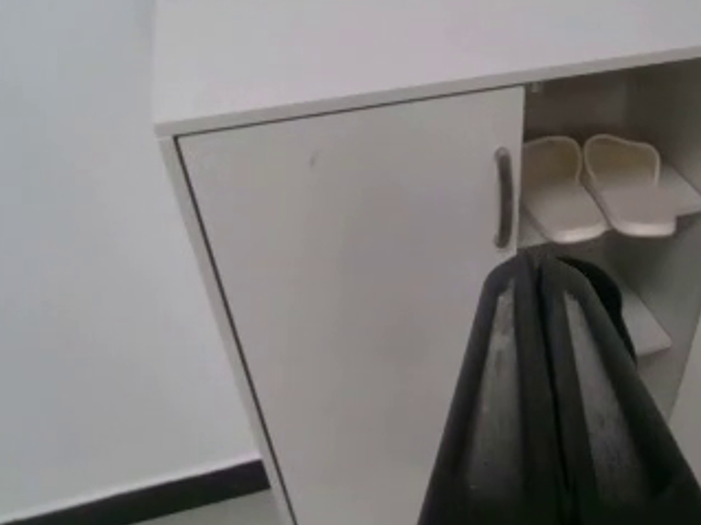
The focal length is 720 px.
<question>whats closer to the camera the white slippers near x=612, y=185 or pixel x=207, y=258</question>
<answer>pixel x=207, y=258</answer>
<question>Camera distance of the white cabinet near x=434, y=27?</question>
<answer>0.570 metres</answer>
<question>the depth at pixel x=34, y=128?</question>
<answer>0.766 metres</answer>
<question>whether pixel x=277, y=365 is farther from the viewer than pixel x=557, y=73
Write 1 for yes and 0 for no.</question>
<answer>1</answer>
